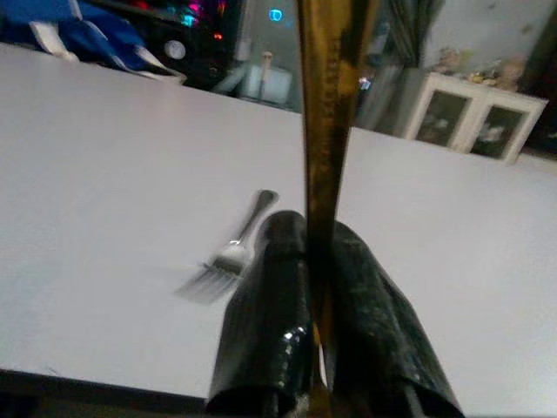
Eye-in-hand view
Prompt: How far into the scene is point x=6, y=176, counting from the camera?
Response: 29.2 cm

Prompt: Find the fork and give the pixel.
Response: x=229, y=256

